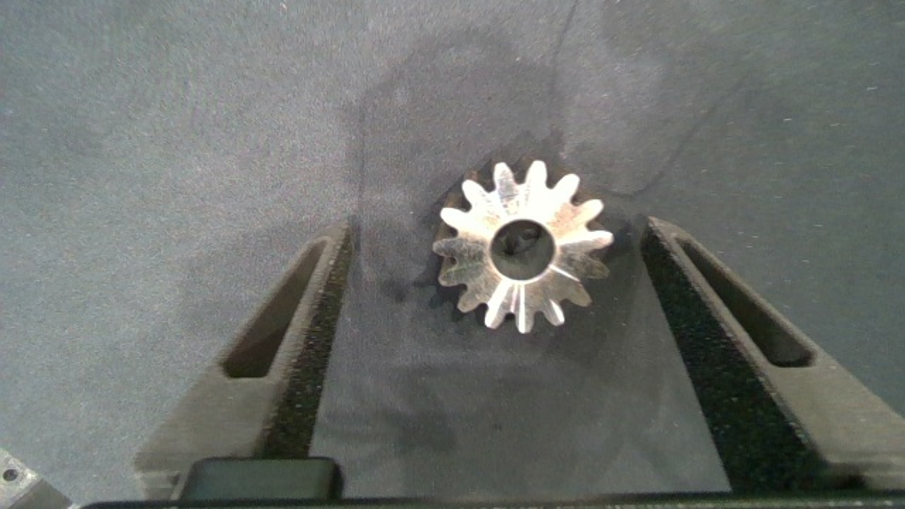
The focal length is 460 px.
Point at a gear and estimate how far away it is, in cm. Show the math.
Pixel: (523, 245)
Endpoints: (509, 313), (538, 162)
Size in pixels = √((538 - 509)² + (313 - 162)²) = 154 px
Actual size ≈ 3.7 cm
Depth = focal length · actual size / size in pixels = 460 · 3.7 / 154 = 11.1 cm
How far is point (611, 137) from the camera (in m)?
0.12
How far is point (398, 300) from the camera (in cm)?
13.9
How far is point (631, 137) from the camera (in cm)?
12.1
